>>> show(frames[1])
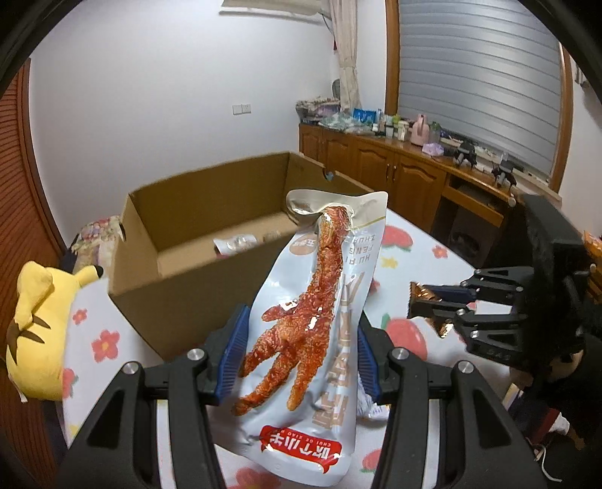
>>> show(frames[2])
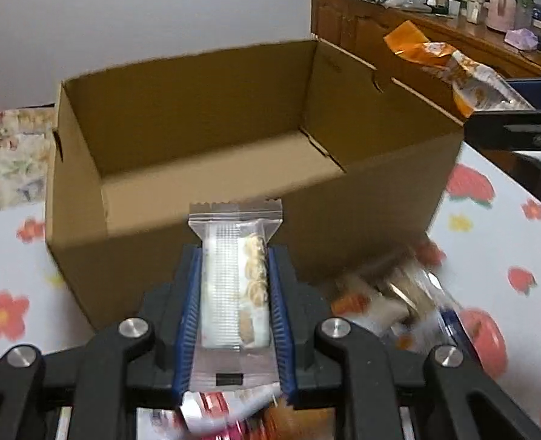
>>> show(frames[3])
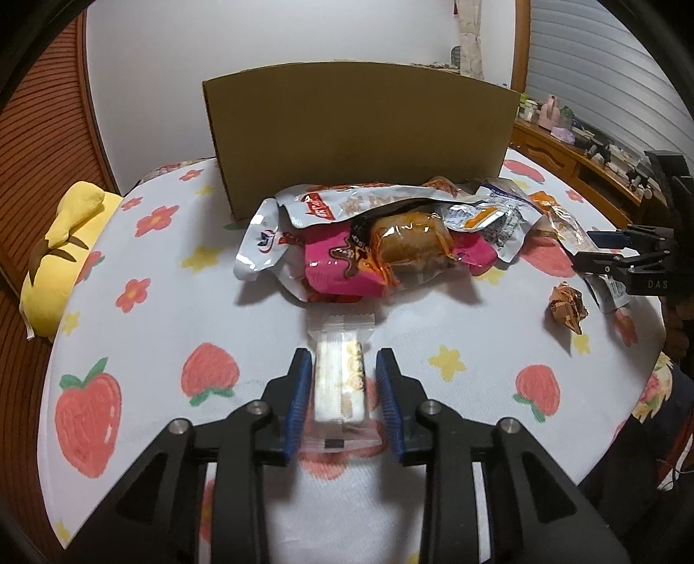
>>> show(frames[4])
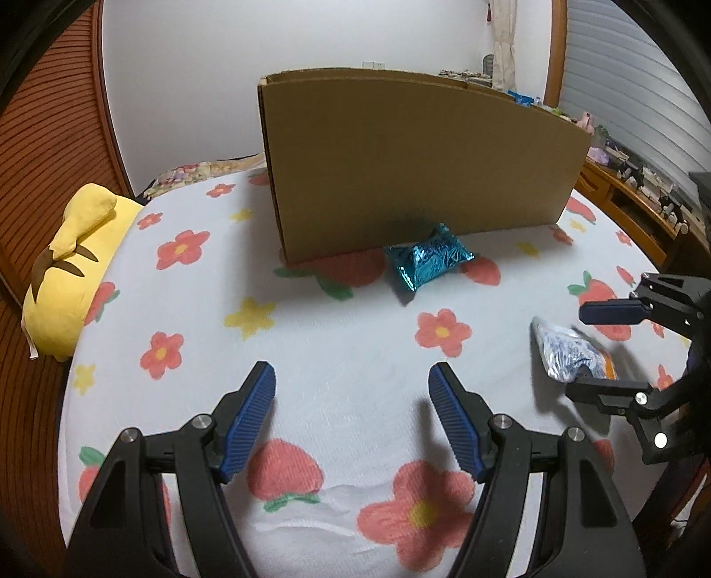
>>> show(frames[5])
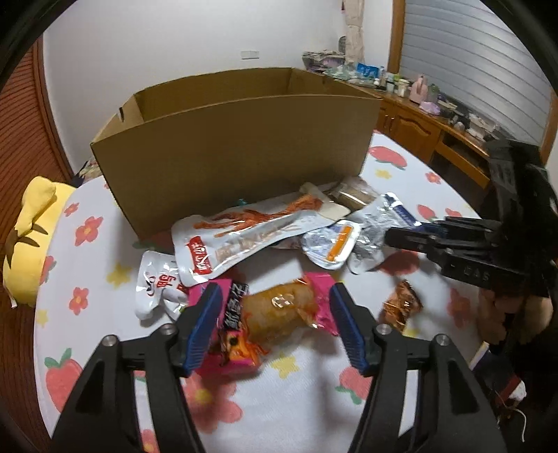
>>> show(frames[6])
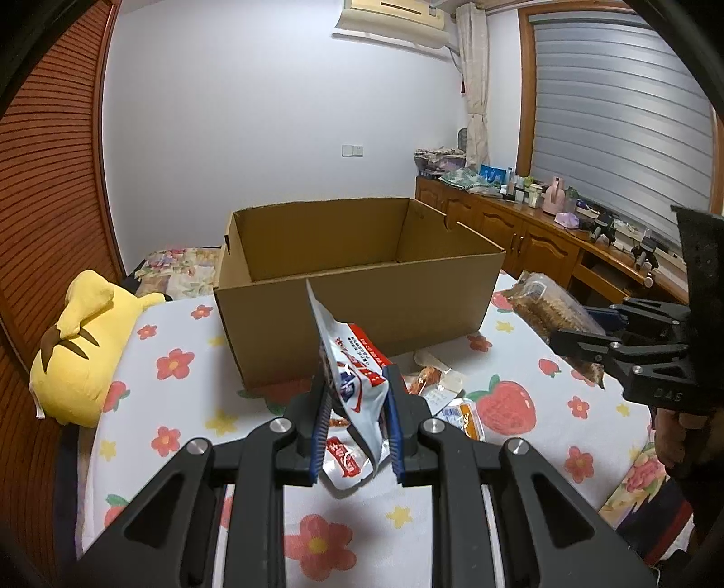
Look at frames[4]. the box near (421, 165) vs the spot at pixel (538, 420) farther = The box near (421, 165).
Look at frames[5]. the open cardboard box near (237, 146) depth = 17.9 cm.
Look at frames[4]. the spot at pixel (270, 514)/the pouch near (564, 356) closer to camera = The spot at pixel (270, 514).
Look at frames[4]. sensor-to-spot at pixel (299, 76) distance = 25.5 cm.
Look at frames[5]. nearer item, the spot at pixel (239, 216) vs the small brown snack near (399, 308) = The small brown snack near (399, 308).
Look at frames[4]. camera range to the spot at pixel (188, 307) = 16.2 cm.
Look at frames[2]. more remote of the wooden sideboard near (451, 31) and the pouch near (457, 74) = The wooden sideboard.
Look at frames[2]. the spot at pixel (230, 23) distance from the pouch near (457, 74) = 208.1 cm.
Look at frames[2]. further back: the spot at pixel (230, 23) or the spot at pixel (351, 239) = The spot at pixel (230, 23).
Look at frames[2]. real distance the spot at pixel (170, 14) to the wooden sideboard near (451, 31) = 143.9 cm.
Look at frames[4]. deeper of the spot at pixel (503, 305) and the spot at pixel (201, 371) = The spot at pixel (503, 305).
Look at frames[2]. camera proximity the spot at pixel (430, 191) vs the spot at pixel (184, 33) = The spot at pixel (430, 191).
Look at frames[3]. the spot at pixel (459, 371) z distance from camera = 12.4 cm.
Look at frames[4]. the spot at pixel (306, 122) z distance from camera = 11.7 cm.
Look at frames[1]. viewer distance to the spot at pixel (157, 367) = 7.0 cm.
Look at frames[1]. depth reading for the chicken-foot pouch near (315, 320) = 10.6 cm.
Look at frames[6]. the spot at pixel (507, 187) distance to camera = 161.1 cm.
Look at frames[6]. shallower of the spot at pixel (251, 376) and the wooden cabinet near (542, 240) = The spot at pixel (251, 376).
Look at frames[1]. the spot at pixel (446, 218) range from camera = 131.2 cm.
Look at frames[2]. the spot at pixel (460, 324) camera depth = 24.6 cm.
